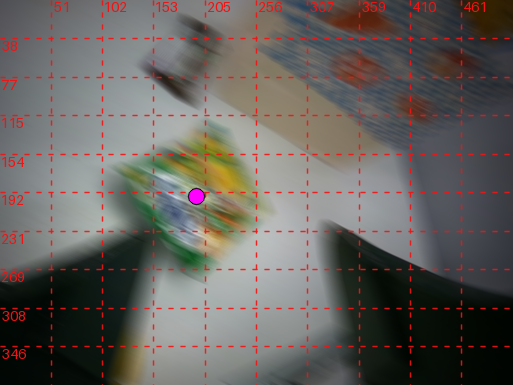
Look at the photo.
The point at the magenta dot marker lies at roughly 0.36m from the camera.
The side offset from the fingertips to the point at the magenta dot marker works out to 0.06m to the left.
